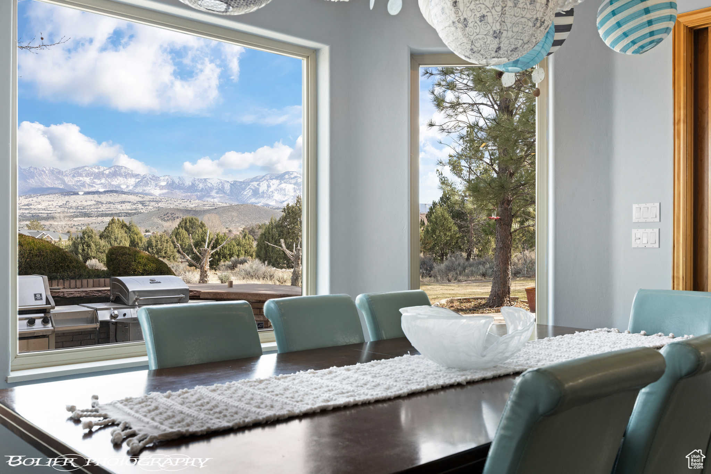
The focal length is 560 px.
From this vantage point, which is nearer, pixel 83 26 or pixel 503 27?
pixel 503 27

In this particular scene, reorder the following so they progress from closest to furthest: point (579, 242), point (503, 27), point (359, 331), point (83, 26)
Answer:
point (503, 27)
point (359, 331)
point (83, 26)
point (579, 242)

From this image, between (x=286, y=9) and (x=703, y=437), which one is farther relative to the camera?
(x=286, y=9)

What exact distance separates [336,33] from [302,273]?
158 cm

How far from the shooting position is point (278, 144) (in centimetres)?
360

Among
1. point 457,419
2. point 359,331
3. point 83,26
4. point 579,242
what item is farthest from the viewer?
point 579,242

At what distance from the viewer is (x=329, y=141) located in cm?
354

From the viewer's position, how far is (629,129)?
10.6ft

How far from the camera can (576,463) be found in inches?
37.6

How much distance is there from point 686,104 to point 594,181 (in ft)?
2.04

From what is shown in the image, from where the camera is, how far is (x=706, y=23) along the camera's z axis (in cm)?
296

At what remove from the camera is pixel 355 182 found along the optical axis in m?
3.61

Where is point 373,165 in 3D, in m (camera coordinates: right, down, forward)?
(0.12, -0.46, 3.60)

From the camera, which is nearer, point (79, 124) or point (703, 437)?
point (703, 437)

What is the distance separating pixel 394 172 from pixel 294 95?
2.73 feet

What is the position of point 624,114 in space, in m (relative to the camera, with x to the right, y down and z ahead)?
(1.58, -0.72, 3.26)

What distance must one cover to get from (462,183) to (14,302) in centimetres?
262

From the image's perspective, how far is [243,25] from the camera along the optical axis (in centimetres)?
325

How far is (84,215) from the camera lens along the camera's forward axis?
9.54ft

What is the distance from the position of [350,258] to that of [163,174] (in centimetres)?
125

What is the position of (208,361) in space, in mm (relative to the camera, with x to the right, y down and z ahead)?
(-490, 416, 1855)

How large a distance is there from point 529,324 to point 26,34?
105 inches

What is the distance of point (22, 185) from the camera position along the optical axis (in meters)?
2.70
